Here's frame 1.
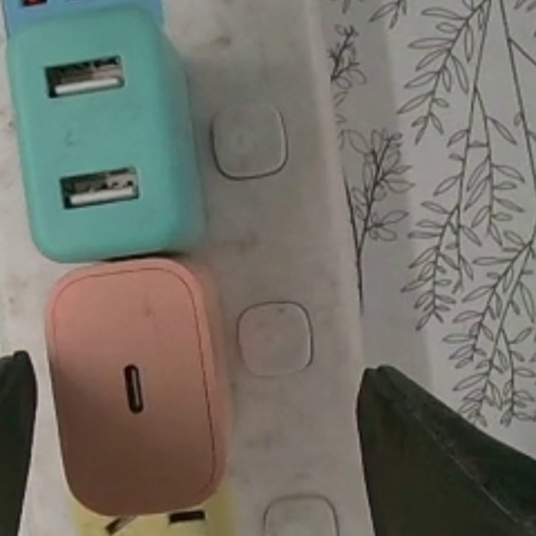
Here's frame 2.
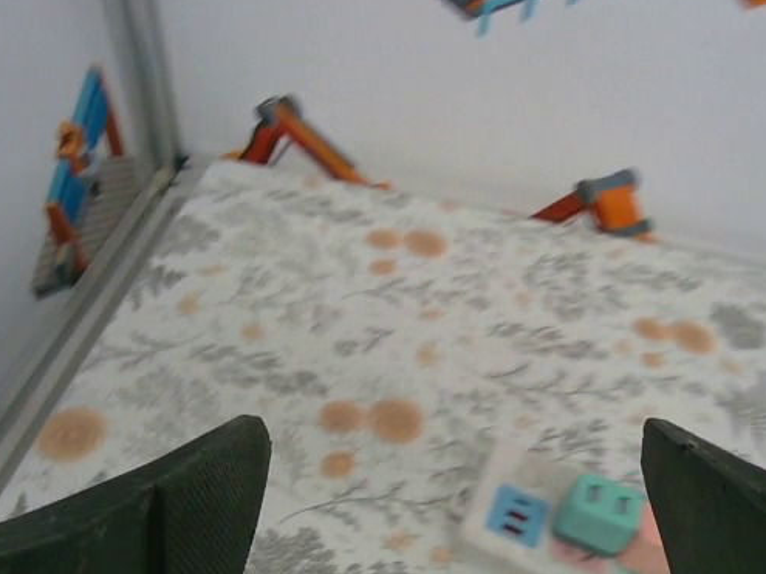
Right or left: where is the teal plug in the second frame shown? Right.
